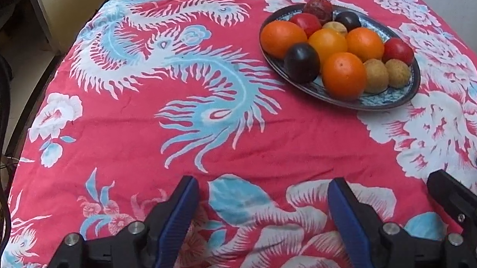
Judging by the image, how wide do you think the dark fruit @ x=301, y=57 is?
2.3 cm
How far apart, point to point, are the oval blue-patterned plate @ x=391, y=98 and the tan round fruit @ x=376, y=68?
2.8 cm
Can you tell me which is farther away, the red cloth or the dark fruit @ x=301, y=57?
the red cloth
